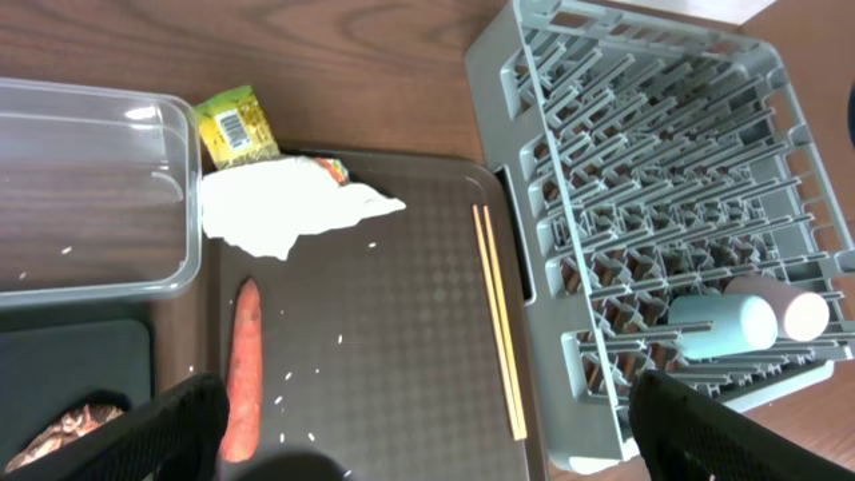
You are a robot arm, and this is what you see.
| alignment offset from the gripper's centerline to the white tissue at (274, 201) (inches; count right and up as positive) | [-5.1, -2.2] |
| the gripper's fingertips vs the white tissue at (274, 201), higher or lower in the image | lower |
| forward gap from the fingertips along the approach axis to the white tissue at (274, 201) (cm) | 26.3 |
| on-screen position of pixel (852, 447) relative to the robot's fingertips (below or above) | below |
